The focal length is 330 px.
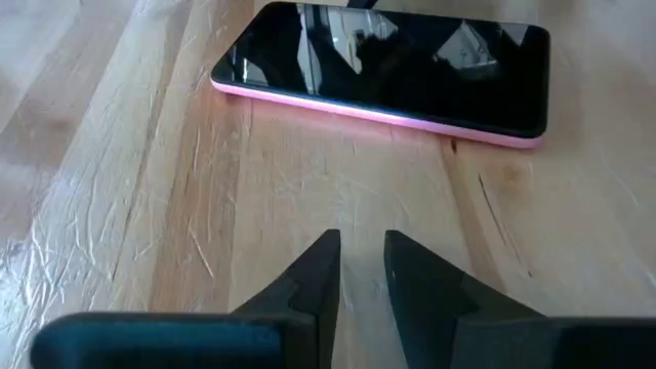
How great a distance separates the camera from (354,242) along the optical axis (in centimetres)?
11.6

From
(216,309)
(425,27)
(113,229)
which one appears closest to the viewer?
(216,309)

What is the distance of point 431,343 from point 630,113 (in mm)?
137

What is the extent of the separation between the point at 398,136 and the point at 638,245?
88mm

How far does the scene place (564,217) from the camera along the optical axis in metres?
0.113

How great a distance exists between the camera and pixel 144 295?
115 mm

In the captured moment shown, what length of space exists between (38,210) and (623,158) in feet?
0.778

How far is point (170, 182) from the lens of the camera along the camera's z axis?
0.141 metres

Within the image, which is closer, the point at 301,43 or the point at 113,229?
the point at 113,229

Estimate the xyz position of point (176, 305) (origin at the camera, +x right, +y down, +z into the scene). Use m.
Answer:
(-0.052, 0.040, 0.111)

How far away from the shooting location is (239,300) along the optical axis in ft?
0.360

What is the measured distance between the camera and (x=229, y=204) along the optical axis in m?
0.131

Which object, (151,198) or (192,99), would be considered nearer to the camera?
(151,198)

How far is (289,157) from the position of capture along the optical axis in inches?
5.55

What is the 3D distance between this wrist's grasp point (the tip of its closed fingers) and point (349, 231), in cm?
1.1

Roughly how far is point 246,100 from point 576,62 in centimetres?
15.8

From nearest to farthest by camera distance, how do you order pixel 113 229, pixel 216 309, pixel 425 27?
pixel 216 309
pixel 113 229
pixel 425 27

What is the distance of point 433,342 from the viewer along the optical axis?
6.5 cm

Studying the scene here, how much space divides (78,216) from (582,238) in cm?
19.0

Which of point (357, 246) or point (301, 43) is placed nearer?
point (357, 246)

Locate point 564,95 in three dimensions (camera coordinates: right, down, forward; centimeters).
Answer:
(10.2, -4.0, 14.3)

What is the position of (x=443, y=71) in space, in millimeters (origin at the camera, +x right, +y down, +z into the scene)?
(50, -51, 147)

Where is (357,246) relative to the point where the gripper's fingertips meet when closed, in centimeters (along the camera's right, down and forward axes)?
(-0.1, 0.2, 0.6)

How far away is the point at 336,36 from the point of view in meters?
0.168

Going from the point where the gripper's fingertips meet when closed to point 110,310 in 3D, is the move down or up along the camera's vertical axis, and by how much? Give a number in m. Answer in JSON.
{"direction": "down", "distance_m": 0.023}

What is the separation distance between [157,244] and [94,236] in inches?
1.13

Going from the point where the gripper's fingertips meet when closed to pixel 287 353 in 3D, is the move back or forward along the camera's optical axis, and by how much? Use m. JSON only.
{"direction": "back", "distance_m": 0.074}
